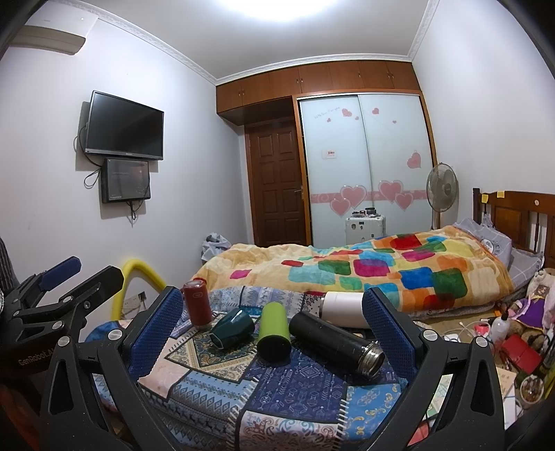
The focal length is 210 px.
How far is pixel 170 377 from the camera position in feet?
0.982

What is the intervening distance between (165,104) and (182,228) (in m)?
1.173

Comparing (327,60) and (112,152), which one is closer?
(112,152)

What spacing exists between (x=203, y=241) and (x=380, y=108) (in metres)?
2.393

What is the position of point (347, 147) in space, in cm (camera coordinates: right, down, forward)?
(80.9, -87.7, 207.0)

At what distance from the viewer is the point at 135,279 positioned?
1278 mm

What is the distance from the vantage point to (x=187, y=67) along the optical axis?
1732mm

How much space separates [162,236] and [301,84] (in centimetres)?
215.8

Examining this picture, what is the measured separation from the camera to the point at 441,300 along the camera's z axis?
0.584 metres

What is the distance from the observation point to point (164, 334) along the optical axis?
83 mm

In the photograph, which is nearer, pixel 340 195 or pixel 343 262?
pixel 343 262

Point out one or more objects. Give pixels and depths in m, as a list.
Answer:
- white bottle (342,309): 0.421 m
- black steel-mouthed flask (335,342): 0.321 m

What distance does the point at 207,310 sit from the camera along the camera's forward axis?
0.491m

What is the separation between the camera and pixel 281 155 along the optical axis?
2885 millimetres

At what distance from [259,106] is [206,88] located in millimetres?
725

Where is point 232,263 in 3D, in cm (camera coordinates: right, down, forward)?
(-18.8, 16.2, 102.7)

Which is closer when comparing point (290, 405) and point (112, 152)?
point (290, 405)

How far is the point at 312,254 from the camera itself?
1223mm
